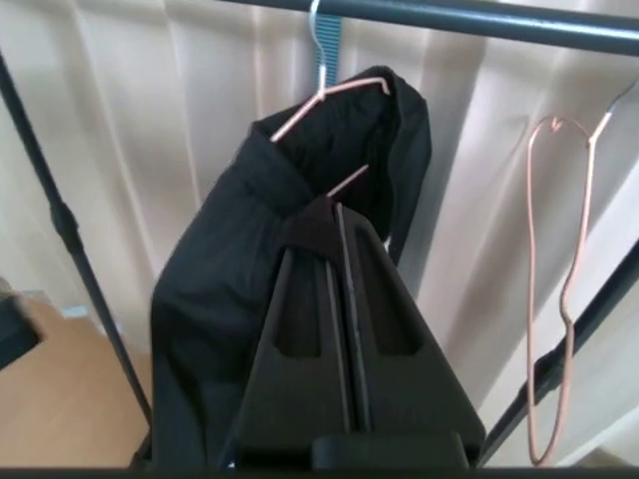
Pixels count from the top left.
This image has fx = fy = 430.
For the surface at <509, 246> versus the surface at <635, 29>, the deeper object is the surface at <509, 246>.
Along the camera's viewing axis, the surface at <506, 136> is twenty-three inches out.
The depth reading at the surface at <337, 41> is twenty-one inches.
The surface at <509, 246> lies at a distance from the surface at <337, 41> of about seventeen inches.
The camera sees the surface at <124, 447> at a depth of forty-nine inches.
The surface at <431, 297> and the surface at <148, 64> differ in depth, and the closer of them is the surface at <148, 64>.
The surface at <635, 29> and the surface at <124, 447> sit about fifty-seven inches from each other.
